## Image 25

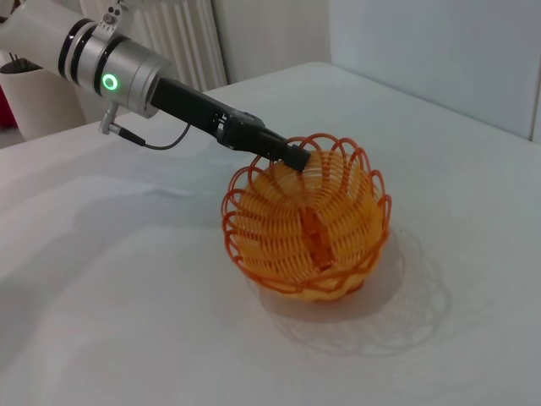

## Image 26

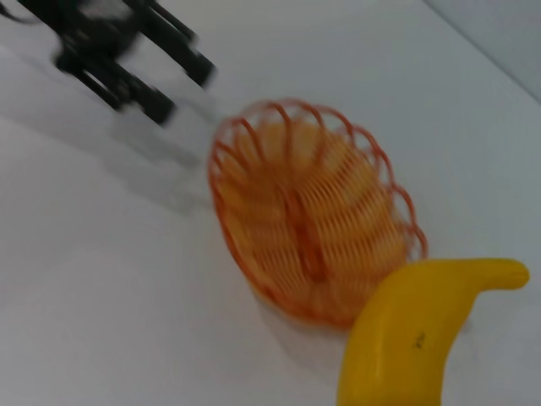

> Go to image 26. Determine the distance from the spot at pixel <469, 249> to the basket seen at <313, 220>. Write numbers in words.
four inches
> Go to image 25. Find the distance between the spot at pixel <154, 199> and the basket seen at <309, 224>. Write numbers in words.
eight inches
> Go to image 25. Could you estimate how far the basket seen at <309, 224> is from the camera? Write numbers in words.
seventeen inches
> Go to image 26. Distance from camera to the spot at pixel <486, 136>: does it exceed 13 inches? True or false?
true
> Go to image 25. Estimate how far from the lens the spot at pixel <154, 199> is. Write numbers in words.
twenty-one inches
